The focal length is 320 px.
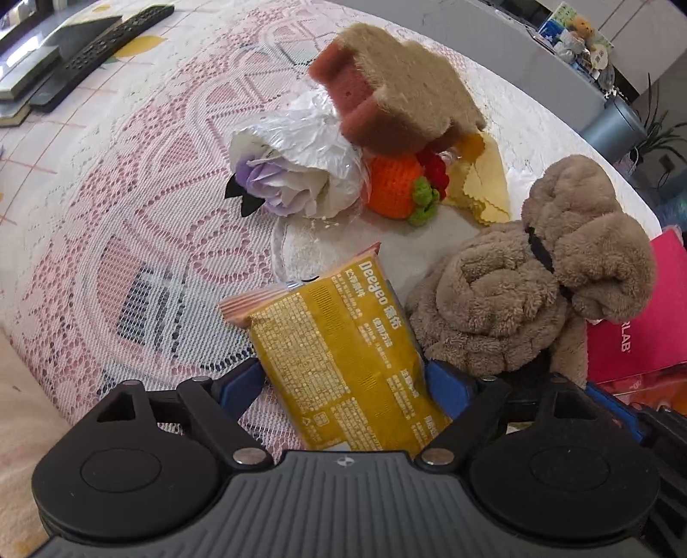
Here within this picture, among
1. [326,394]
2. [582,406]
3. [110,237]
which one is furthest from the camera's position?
[110,237]

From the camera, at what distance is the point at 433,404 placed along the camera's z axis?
0.13 m

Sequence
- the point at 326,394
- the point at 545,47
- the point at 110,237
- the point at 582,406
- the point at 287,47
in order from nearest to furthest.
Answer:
the point at 582,406
the point at 326,394
the point at 110,237
the point at 287,47
the point at 545,47

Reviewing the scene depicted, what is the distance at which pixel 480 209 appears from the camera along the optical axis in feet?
0.64

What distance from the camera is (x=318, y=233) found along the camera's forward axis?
178mm

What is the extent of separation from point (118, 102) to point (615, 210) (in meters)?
0.34

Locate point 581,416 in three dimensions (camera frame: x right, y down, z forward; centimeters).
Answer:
(7.0, 3.8, 7.0)

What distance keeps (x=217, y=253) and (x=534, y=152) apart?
35.1cm

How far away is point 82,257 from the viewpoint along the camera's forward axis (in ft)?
0.48

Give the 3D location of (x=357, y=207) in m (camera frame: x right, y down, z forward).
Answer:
(0.007, -0.047, 0.180)

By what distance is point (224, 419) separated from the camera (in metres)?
0.08

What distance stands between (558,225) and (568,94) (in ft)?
5.68

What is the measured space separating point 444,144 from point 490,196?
0.171 ft

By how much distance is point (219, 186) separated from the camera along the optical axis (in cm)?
18.5

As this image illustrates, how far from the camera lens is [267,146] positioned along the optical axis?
0.445 feet

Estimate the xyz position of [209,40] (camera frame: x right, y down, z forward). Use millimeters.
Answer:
(-140, -257, 235)

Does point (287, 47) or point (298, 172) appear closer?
point (298, 172)

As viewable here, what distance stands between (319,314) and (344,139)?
82mm

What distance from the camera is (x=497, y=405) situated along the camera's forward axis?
8.1cm

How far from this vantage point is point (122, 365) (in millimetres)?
136

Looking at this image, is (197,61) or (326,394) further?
(197,61)

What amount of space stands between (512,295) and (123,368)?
189 millimetres

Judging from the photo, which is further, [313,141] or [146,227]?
[146,227]
